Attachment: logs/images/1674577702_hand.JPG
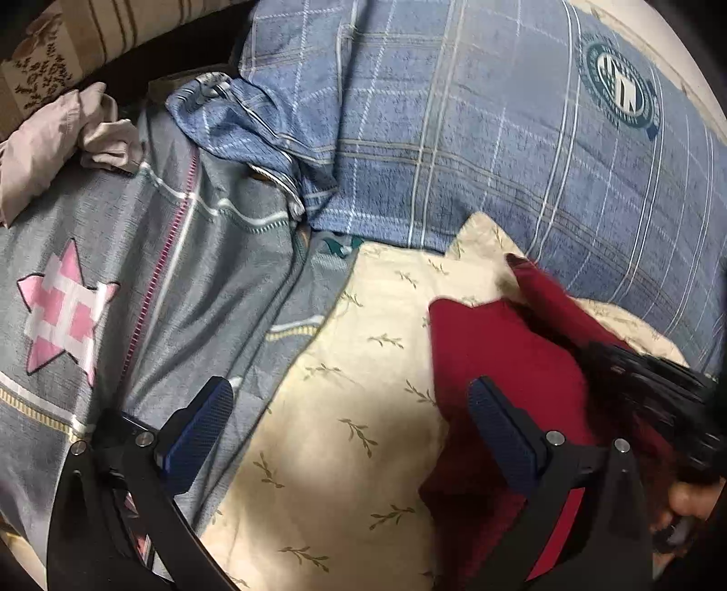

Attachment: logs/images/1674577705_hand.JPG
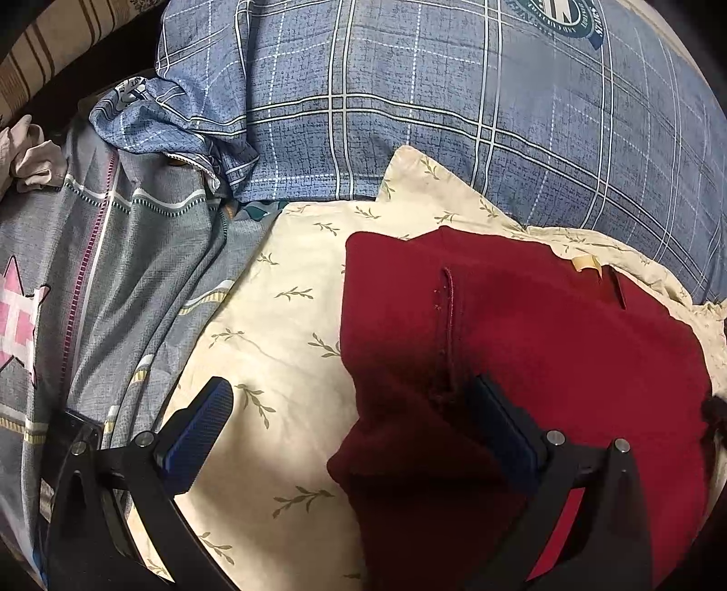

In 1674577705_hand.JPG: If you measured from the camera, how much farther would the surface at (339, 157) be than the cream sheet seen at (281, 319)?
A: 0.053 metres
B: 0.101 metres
B
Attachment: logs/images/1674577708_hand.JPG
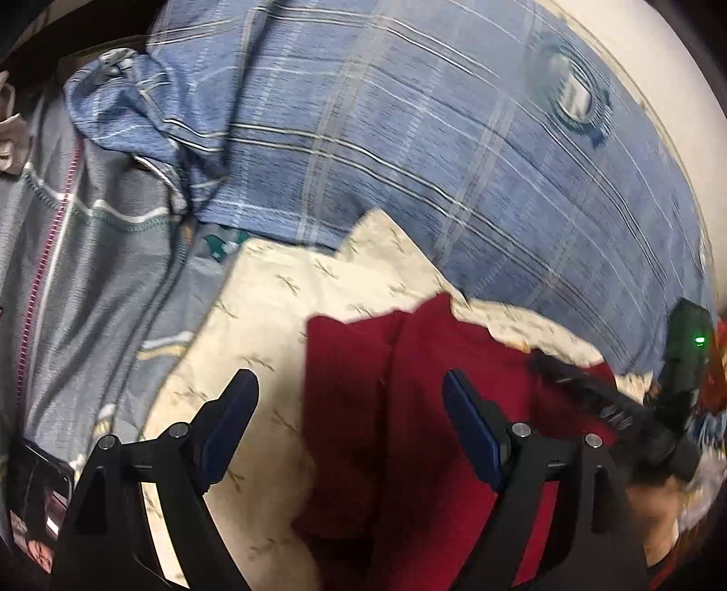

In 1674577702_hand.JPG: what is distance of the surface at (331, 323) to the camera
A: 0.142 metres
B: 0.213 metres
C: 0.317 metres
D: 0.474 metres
B
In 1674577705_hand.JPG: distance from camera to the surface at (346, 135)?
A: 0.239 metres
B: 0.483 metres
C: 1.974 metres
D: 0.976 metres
A
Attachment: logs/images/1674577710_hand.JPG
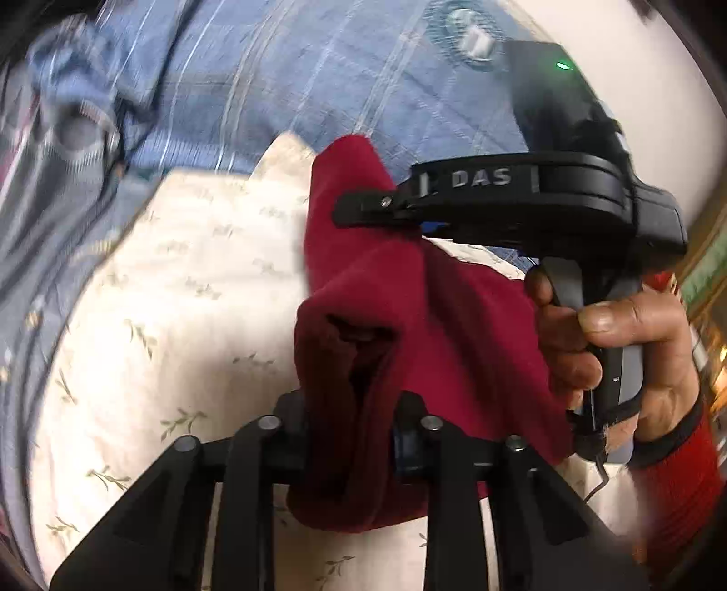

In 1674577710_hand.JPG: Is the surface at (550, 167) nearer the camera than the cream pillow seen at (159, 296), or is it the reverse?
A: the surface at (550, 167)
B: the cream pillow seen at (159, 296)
A
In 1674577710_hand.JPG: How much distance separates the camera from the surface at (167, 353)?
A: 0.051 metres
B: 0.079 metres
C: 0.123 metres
C
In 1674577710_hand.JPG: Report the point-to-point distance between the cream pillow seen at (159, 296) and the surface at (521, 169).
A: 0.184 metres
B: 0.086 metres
A
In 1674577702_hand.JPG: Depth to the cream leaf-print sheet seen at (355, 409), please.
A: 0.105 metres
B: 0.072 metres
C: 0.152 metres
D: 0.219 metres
C
